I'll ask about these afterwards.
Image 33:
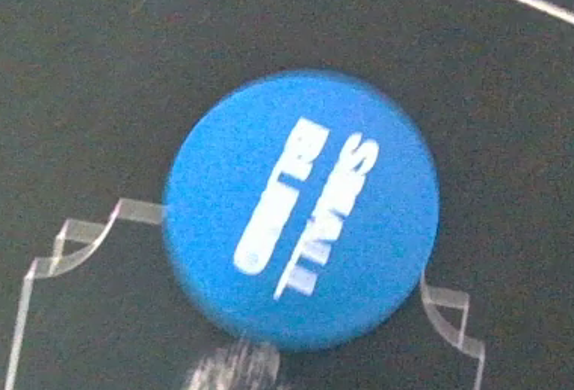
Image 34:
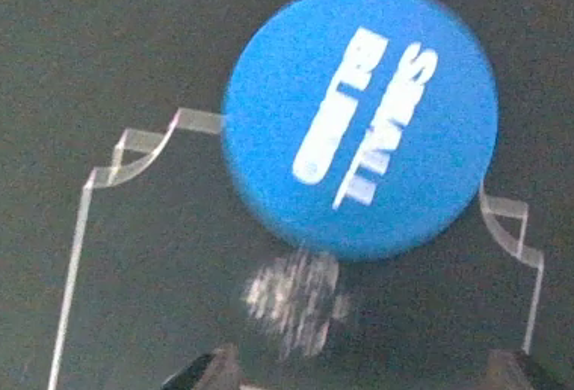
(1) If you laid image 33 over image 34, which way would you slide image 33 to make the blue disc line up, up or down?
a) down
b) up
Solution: b)
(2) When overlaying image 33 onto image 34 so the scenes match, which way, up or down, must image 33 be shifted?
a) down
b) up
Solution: b)
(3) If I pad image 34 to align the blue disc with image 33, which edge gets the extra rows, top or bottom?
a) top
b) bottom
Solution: a)
